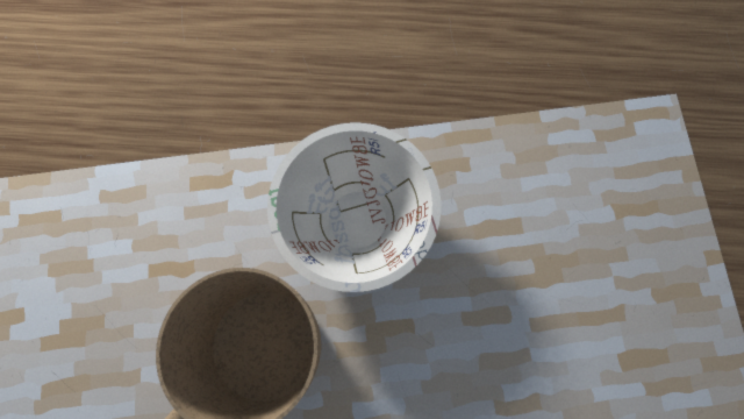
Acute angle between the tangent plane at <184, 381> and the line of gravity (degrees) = 4
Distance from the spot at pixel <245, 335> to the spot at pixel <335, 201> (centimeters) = 9.9
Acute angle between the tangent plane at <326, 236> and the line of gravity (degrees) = 39
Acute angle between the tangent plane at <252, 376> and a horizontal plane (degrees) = 0
